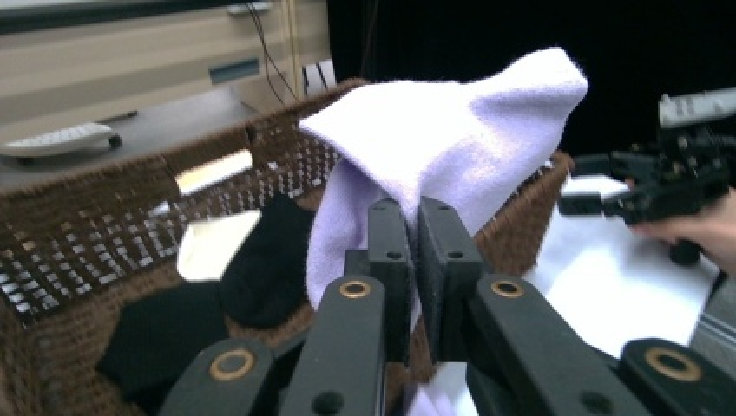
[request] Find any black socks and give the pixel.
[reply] <259, 260>
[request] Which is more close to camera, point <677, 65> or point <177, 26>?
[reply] point <677, 65>
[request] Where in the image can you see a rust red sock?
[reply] This photo doesn't show any rust red sock.
